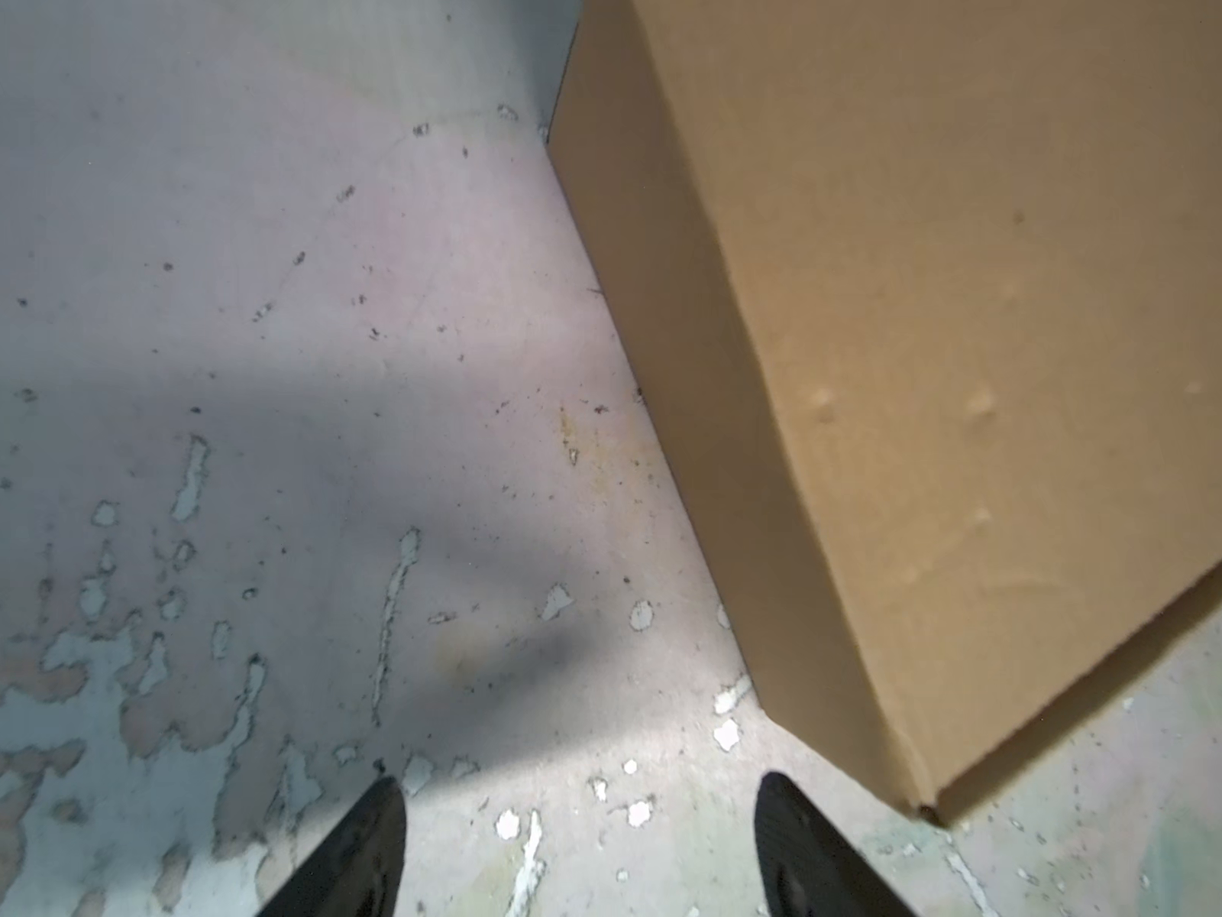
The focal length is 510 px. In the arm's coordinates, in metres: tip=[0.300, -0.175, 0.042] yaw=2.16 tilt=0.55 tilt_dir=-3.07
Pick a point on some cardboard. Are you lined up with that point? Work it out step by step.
Cardboard: pixel (945, 240)
Going straight down, the gripper lands at: (531, 724)
Error right in the picture ≈ 0.065 m
Error up in the picture ≈ 0.095 m
Picture right, in the arm's axes = (cos(yaw), sin(yaw)) = (cos(2.16), sin(2.16)) = (-0.556, 0.831)
Picture up, in the arm's axes = (-sin(yaw), cos(yaw)) = (-0.831, -0.556)
Move = error right × picture right + error up × picture up = 0.065 × (-0.556, 0.831) + 0.095 × (-0.831, -0.556) = (-0.115, 0.001) m
New position = tip + move = (0.300, -0.175) + (-0.115, 0.001) = (0.185, -0.174) m
Distance to move = √((-0.115)² + 0.001²) = 0.115 m
Lined up (within 0.02 m)? 0.115 ≥ 0.02, so no
